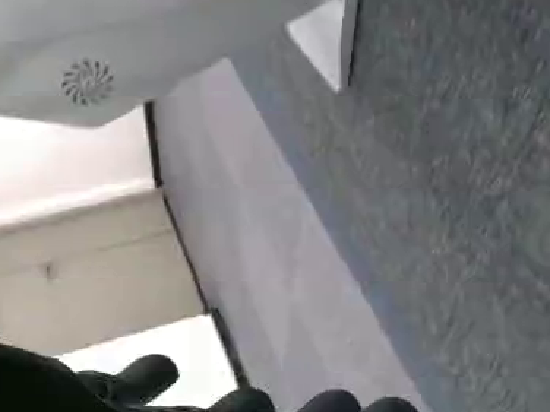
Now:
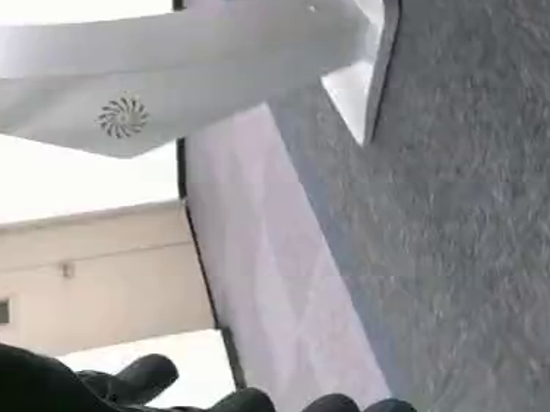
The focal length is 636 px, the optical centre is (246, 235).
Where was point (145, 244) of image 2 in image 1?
[125, 237]
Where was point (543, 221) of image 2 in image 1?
[539, 132]
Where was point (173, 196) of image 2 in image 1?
[149, 185]
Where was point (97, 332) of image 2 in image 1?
[87, 332]
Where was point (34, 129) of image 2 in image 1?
out of view
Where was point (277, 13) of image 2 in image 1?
out of view
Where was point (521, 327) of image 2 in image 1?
[525, 250]
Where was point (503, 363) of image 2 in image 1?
[510, 291]
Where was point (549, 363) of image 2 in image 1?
out of view
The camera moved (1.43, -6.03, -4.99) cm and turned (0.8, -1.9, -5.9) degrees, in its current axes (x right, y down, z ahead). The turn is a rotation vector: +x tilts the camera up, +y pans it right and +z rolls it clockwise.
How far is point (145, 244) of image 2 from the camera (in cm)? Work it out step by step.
In image 1: (125, 237)
Lens distortion: small
Corrected for the turn = (125, 237) rotated by (-0.8, 1.9, 5.9) degrees = (147, 235)
Disparity in y = 235 - 244 = -9 px, too small to triangulate
Depth by eye ≈ 440.1 cm
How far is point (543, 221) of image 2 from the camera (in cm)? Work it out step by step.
In image 1: (539, 132)
Lens distortion: small
Corrected for the turn = (539, 132) rotated by (-0.8, 1.9, 5.9) degrees = (573, 172)
Disparity in y = 172 - 221 = -49 px
Pixels from centre = 172 - 235 = -63 px
Depth = (focal length * move down - pixels from centre * move ahead) / disparity = (636 * (-6.03) - (-63) * (-4.99)) / (-49) = (-3835.08 - 314.37) / (-49) = -4149.45 / (-49) = 84.7 cm
